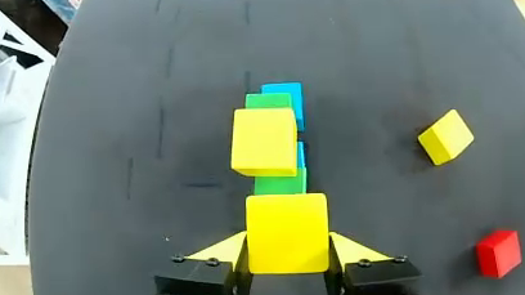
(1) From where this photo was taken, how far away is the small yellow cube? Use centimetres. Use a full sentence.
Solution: The estimated depth of the small yellow cube from the camera is 10.7 cm.
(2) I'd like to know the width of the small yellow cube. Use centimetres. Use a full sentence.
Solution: The width of the small yellow cube is 3.5 cm.
